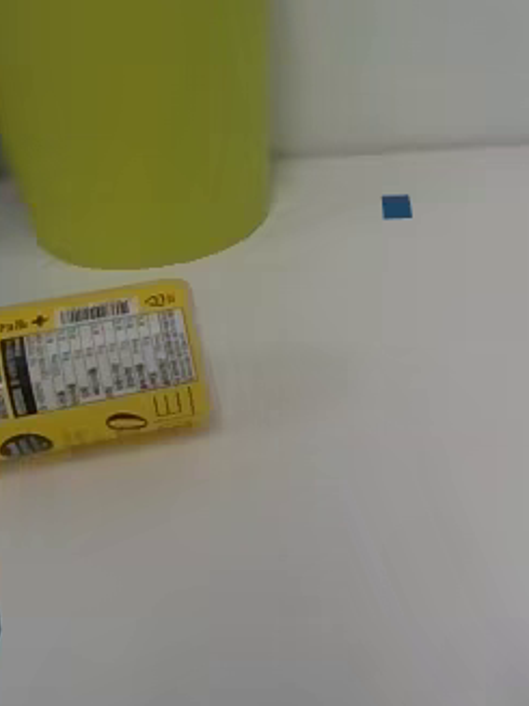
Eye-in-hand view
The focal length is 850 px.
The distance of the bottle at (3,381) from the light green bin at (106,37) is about 20 cm.
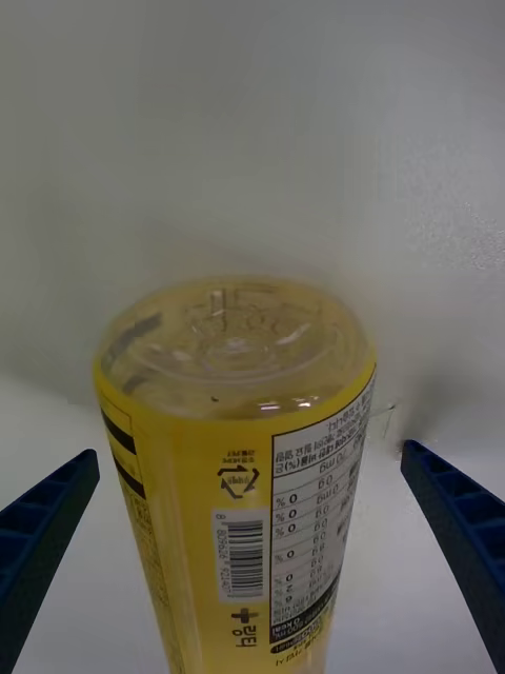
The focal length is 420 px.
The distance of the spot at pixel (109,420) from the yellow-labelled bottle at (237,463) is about 3 cm.
